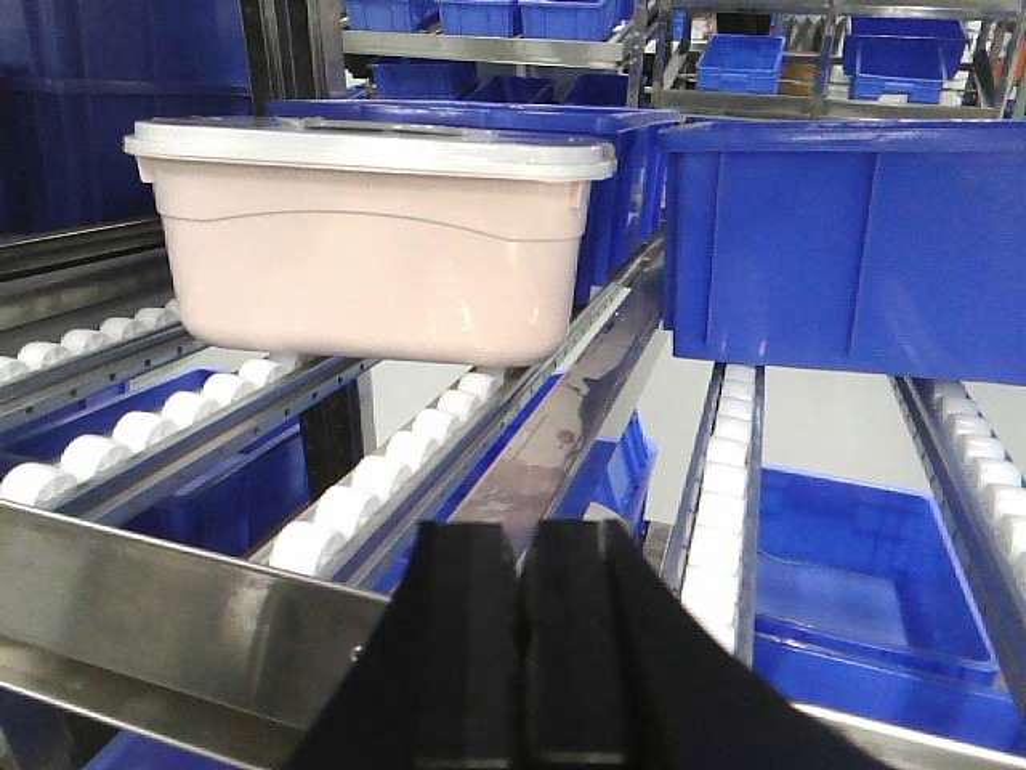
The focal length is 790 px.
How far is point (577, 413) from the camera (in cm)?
43.7
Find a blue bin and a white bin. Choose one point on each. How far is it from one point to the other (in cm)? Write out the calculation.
Blue bin: pixel (848, 243), depth ≈ 55.1 cm
White bin: pixel (364, 243), depth ≈ 51.0 cm
Difference in the image plane ≈ 32.6 cm
Depth difference = 55.1 - 51.0 = 4.1 cm
Total distance = √(difference in the image plane² + depth difference²) = √(32.6² + 4.1²) = 32.9 cm
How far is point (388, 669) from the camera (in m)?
0.08
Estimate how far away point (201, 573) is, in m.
0.29
